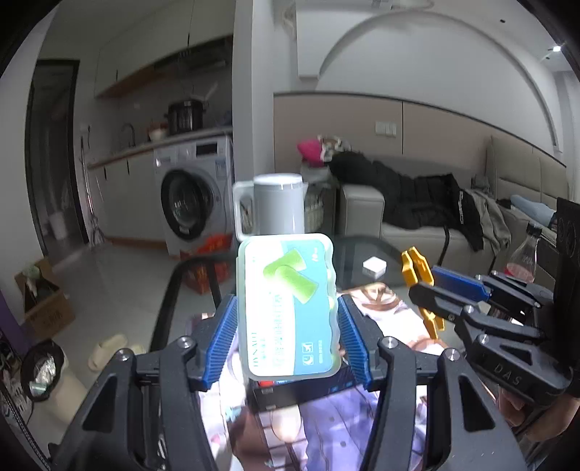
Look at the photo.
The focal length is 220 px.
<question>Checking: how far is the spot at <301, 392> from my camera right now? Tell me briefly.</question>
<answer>Close to 22.1cm.</answer>
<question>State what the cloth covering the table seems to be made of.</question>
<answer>It seems to be made of printed fabric or a thin plastic-coated material.</answer>
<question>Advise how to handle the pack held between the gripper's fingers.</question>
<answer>Grip it gently and keep it level.</answer>
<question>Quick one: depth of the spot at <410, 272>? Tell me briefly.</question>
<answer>It's about 15.1cm away.</answer>
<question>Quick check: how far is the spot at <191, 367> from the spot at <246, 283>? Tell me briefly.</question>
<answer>roughly 5.1cm</answer>
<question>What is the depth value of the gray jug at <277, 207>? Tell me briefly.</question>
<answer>54.3cm from the camera.</answer>
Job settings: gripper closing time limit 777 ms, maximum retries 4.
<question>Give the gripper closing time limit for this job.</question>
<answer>777 ms</answer>
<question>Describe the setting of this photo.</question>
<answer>It is a home interior with a seating area and a washing machine in the background.</answer>
